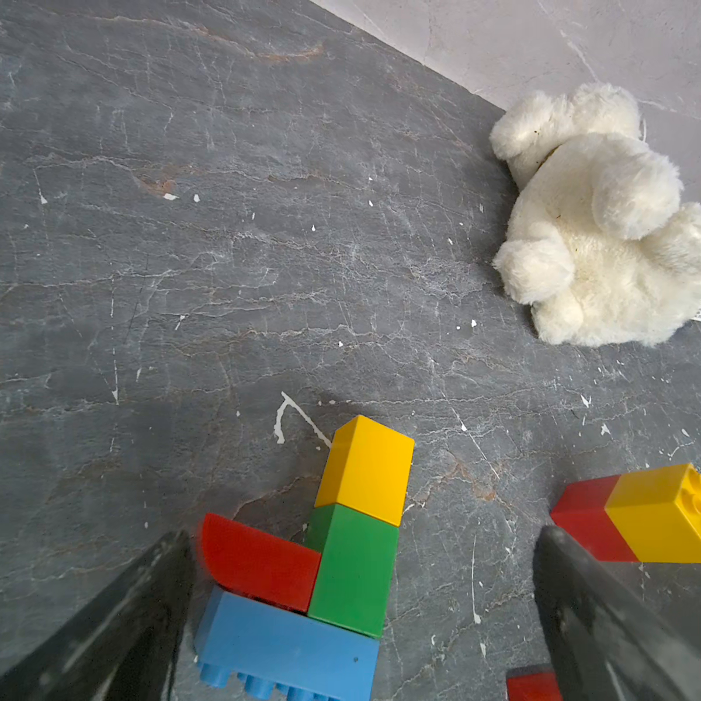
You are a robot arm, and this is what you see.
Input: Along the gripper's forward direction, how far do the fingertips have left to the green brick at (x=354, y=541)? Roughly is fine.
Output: Approx. 5 centimetres.
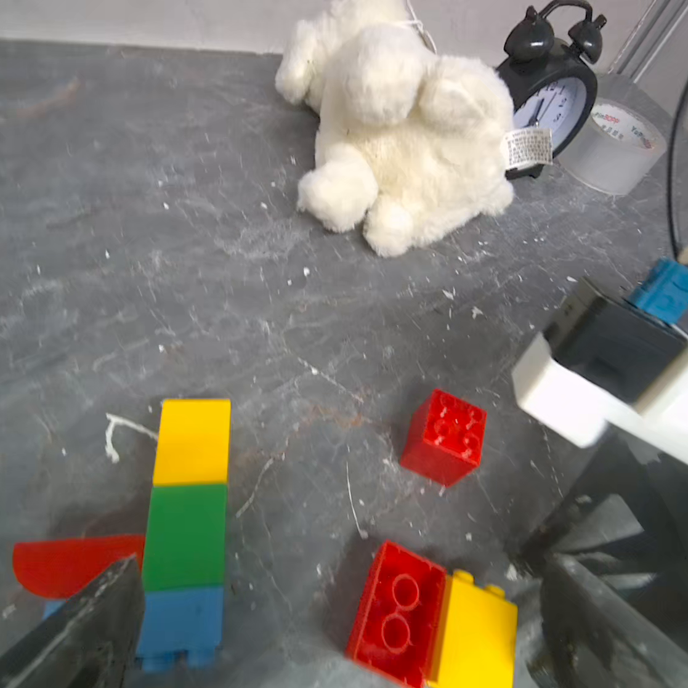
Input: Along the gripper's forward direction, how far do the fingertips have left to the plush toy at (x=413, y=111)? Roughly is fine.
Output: Approx. 24 centimetres.
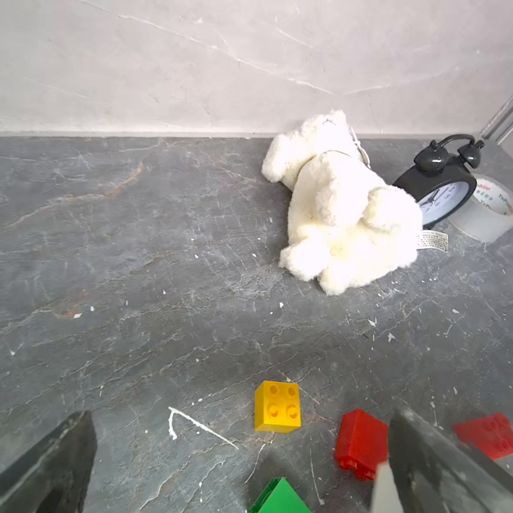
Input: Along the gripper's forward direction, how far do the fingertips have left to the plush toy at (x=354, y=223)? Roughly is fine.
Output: Approx. 22 centimetres.
